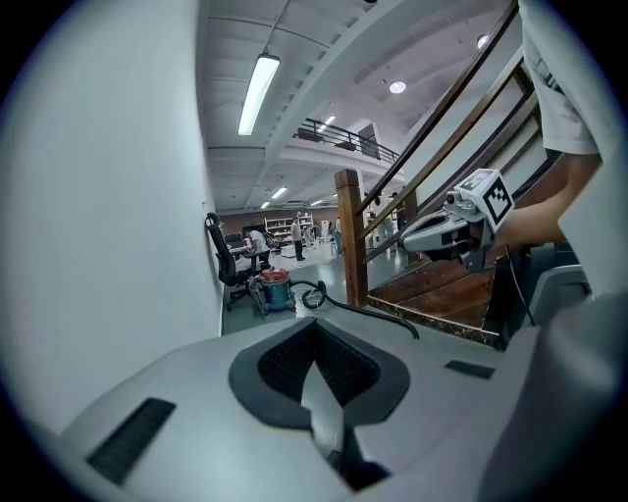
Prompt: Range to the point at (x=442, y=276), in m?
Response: The depth is 0.819 m.

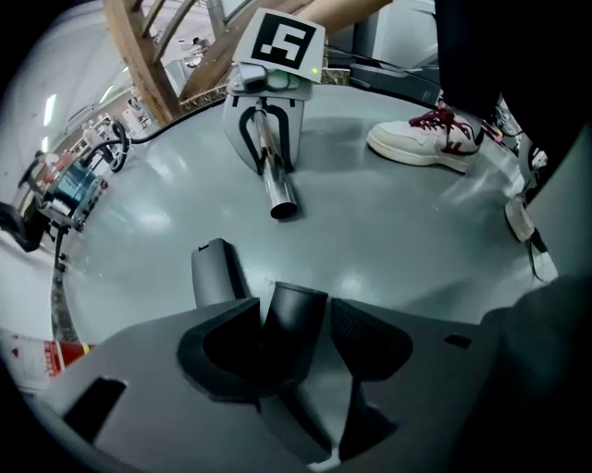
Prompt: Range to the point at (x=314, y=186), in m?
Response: The depth is 0.195 m.

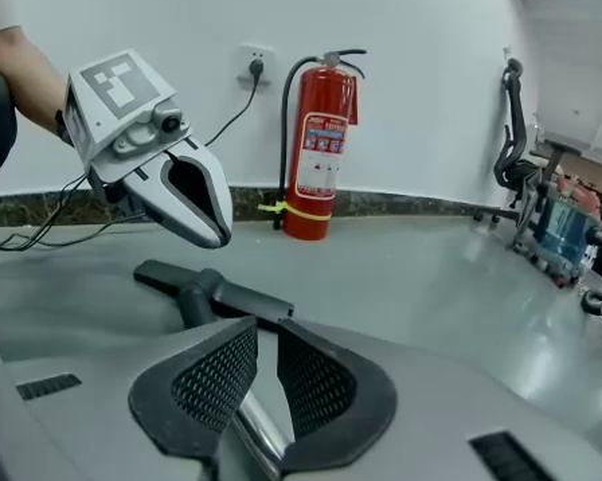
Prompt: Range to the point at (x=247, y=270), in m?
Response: The depth is 0.383 m.

